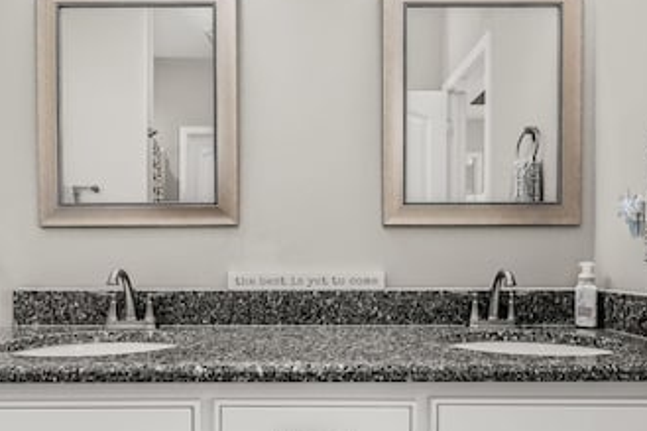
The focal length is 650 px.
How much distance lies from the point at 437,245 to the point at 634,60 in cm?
65

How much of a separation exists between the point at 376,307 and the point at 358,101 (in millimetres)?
554

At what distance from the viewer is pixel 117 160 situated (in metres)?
1.74

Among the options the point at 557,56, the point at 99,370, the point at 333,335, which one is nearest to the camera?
the point at 99,370

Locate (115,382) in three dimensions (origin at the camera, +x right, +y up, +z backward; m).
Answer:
(-0.36, -0.29, -1.11)

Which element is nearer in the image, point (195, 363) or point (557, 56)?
point (195, 363)

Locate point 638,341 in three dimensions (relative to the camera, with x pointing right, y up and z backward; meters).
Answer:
(0.71, -0.29, -1.47)

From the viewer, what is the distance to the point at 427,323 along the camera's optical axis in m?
1.71

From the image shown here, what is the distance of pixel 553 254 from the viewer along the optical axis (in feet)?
5.84

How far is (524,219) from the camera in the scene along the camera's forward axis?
1770 mm

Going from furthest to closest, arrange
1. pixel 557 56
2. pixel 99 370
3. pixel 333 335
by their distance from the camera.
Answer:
pixel 557 56 > pixel 333 335 > pixel 99 370

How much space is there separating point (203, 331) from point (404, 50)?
906mm

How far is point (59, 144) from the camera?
5.71 feet

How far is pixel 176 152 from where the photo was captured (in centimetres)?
174

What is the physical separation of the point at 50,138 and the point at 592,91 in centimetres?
146

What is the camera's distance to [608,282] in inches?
67.4

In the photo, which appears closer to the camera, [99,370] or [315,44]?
[99,370]

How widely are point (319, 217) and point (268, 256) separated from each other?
0.57 feet

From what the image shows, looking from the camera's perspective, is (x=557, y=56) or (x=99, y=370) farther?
(x=557, y=56)

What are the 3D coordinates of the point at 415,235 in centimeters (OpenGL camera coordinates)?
(25, -6, -177)

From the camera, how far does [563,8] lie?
1811 millimetres

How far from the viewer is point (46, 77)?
1745 millimetres

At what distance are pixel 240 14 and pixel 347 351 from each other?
1.00m
